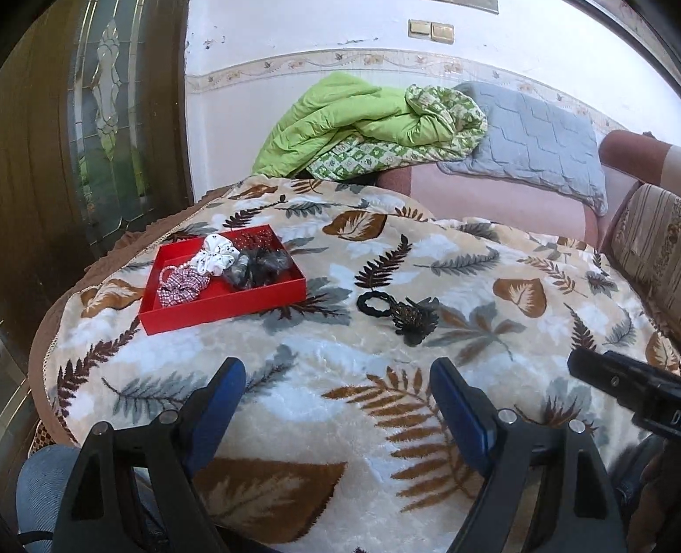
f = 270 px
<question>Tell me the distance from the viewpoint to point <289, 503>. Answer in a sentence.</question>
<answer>Point <289, 503> lies at roughly 15.7 cm from the camera.</answer>
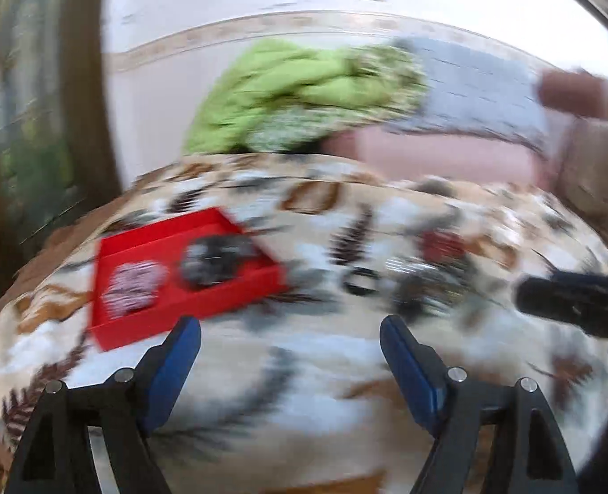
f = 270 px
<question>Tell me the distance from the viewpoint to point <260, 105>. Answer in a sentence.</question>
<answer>Point <260, 105> lies at roughly 71.0 cm from the camera.</answer>
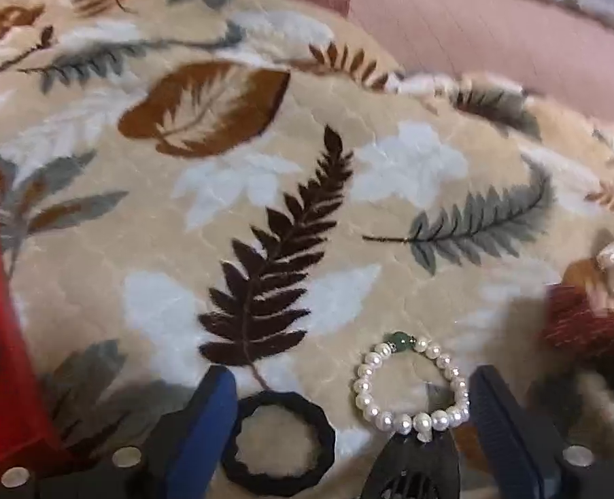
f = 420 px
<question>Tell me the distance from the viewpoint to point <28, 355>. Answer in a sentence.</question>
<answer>Point <28, 355> lies at roughly 18.4 cm from the camera.</answer>
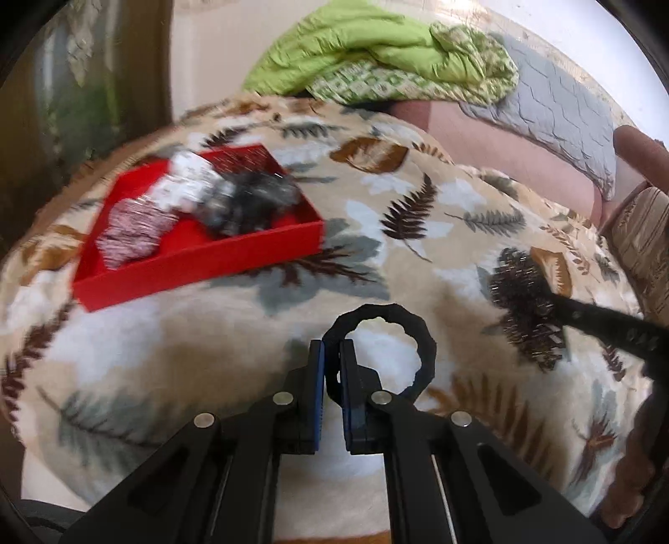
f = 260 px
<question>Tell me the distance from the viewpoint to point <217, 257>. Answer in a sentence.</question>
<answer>Point <217, 257> lies at roughly 19.0 cm from the camera.</answer>
